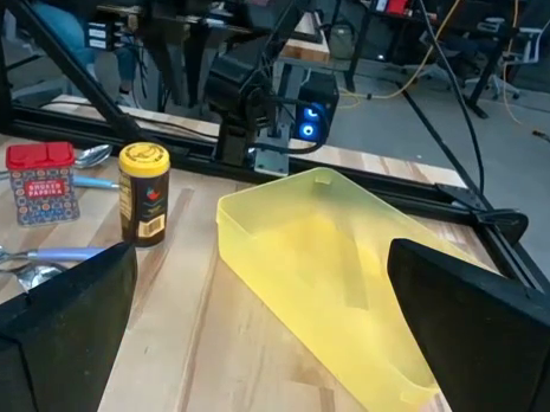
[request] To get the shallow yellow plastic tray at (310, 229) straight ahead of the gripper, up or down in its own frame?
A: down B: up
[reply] A
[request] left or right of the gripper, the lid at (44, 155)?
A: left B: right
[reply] A
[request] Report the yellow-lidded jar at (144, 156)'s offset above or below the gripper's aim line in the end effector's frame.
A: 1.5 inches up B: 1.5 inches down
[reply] B
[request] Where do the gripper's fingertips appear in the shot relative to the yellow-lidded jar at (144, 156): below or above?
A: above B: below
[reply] B
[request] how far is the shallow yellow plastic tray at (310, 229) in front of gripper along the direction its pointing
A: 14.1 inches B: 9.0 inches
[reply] A
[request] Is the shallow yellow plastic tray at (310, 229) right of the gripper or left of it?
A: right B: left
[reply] A
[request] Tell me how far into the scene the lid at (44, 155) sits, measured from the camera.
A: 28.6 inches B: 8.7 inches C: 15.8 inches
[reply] C
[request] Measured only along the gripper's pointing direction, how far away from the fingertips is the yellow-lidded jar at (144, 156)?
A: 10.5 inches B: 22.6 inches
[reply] A
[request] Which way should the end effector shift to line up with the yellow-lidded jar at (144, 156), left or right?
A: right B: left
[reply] B
